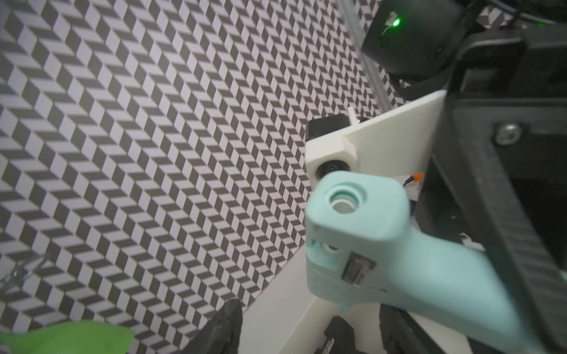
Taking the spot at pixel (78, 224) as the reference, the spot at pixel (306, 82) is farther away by 23 cm.
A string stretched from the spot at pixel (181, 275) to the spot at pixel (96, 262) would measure 15 cm.
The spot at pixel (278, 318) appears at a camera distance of 40 cm.
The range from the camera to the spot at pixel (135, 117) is 39 cm.
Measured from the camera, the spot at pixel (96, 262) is 37 cm away.
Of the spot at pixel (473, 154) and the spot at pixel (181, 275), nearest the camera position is the spot at pixel (473, 154).
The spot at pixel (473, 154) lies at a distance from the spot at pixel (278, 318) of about 43 cm.
